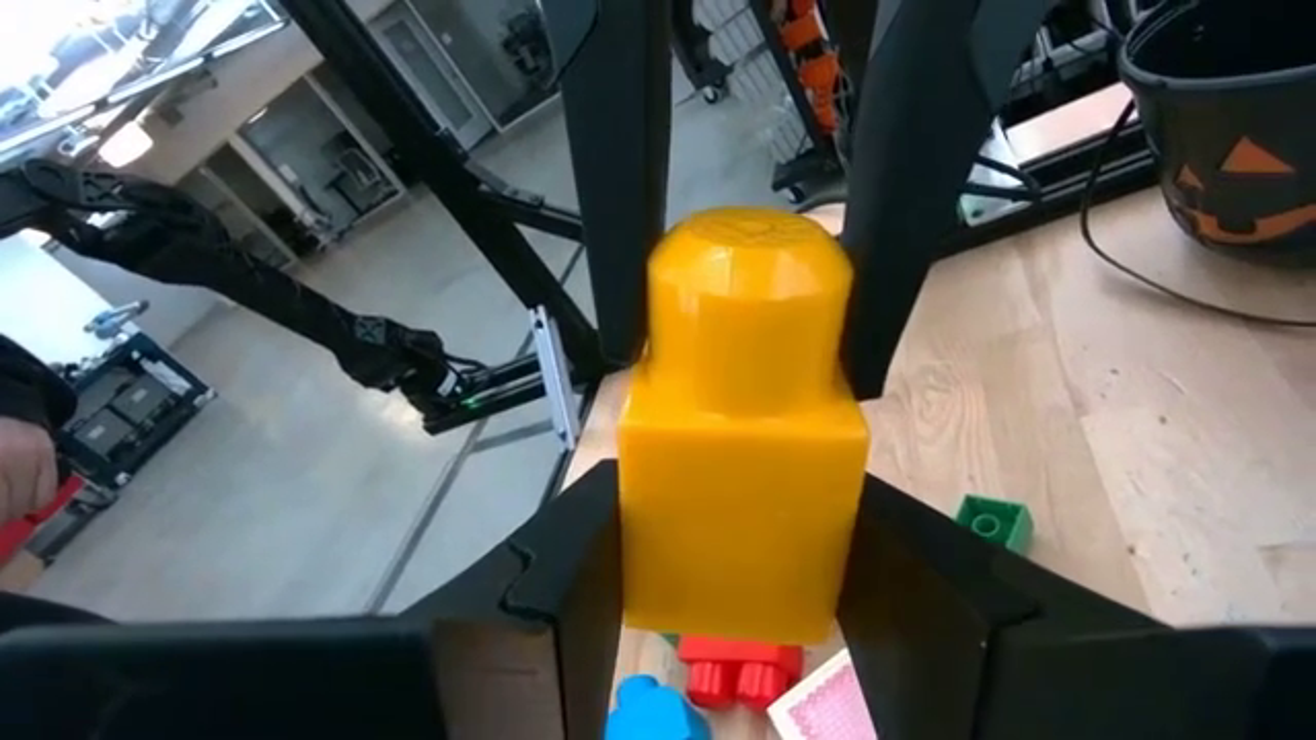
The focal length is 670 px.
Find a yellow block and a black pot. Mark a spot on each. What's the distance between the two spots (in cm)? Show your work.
Yellow block: pixel (743, 432), depth: about 8.5 cm
Black pot: pixel (1218, 54), depth: about 41.1 cm
Gap in the image plane: about 39.6 cm
Depth gap = 41.1 - 8.5 = 32.6 cm
Total distance = sqrt(gap in the image plane^2 + depth gap^2) = sqrt(39.6^2 + 32.6^2) = 51.3 cm
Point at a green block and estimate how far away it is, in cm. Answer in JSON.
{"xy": [998, 521], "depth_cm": 34.6}
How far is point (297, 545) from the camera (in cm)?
281.2
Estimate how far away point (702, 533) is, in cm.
9.2
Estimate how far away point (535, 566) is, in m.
0.068
